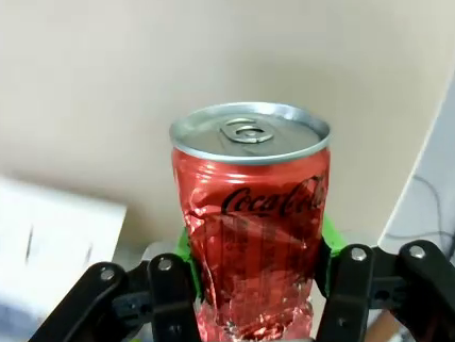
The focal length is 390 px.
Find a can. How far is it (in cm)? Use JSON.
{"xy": [249, 160], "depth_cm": 10.2}
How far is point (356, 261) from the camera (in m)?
0.102
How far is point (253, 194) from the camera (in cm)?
10.3
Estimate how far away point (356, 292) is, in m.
0.090
